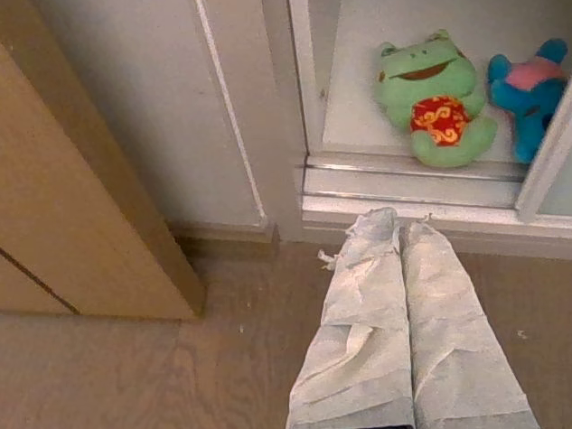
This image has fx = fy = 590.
Q1. How far off is the point at [428, 97] from whoever took this picture (m)?
A1. 0.721

Q2. depth from camera for the frog near [437, 96]
Use m.
A2. 0.720

Q3. Is the bottom track near [410, 183] nearer than 0.5 metres to the camera or not?
A3. no

Q4. Quick one: depth of the blue toy near [528, 92] (m)?
A4. 0.703

Q5. How far from the camera would you say the bottom board near [379, 34] is (m)?
A5. 0.868

